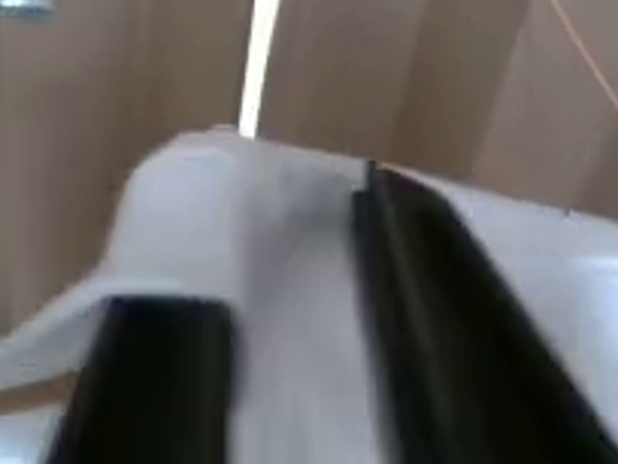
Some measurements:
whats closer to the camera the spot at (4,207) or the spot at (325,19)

The spot at (325,19).

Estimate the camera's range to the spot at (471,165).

82.4cm.

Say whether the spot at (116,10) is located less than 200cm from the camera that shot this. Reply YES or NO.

YES.

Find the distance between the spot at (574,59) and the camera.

76.5cm.

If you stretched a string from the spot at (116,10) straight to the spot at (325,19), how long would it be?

19.6cm.

